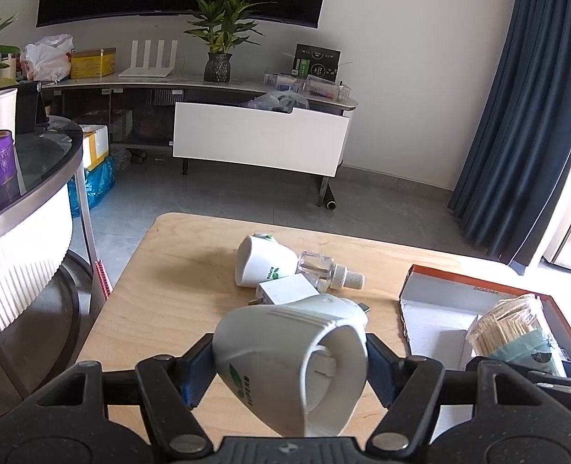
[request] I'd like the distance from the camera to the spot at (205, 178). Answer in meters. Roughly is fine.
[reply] around 1.46 meters
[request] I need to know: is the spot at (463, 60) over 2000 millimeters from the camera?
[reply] nope
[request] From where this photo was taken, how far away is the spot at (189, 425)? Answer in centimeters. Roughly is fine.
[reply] around 6 centimeters
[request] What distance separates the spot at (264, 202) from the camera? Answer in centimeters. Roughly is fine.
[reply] around 136 centimeters
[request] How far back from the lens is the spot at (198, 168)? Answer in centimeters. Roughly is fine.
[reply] around 152 centimeters
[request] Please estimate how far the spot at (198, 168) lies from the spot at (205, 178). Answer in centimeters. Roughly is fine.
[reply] around 10 centimeters
